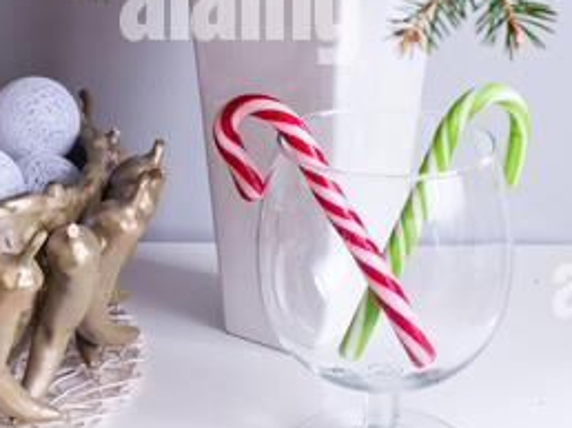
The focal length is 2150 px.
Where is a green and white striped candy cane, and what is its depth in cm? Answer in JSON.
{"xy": [420, 191], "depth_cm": 97.0}
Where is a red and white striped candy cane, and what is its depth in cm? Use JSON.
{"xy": [327, 205], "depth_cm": 98.0}
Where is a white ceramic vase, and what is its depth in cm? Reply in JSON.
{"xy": [287, 63], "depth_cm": 106.3}
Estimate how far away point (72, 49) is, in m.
1.256
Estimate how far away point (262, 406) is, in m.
1.063
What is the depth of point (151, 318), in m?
1.157
